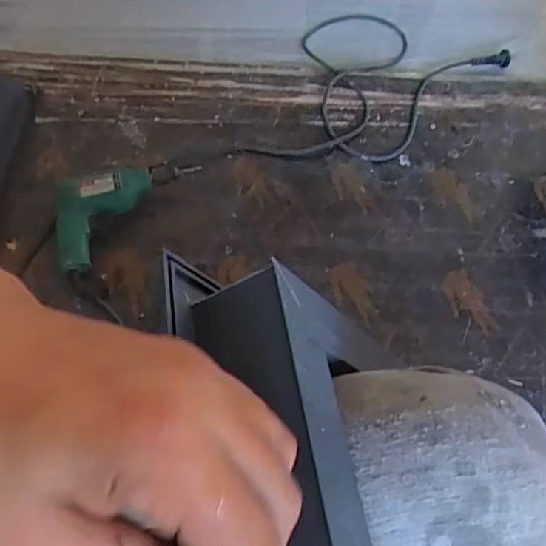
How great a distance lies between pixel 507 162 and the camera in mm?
918

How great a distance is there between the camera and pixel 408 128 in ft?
3.151

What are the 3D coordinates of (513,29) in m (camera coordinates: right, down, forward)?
(0.459, -0.466, 1.057)

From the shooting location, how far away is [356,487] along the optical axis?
22.2 cm

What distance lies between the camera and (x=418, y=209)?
2.877 feet

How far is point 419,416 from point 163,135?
81.1 cm

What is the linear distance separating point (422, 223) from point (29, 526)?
2.579ft

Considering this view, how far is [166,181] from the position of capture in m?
0.870

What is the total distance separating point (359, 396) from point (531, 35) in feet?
3.431

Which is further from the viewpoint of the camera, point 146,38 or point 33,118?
point 146,38

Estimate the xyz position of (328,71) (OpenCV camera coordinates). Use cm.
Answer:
(10.4, -37.6, 102.7)

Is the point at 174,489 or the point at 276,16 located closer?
the point at 174,489

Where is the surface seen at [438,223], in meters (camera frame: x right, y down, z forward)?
(0.258, -0.077, 0.864)

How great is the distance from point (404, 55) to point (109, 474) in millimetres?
1078

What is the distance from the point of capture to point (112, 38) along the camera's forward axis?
42.97 inches

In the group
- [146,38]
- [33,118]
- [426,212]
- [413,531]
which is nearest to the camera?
[413,531]

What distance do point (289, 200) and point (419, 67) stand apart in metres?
0.402

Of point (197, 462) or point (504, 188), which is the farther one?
point (504, 188)

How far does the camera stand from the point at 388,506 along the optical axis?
218mm

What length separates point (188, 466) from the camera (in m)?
0.145

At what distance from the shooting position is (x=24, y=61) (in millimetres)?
1051

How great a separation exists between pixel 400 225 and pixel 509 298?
191 mm

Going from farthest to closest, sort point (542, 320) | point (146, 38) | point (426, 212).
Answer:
point (146, 38)
point (426, 212)
point (542, 320)
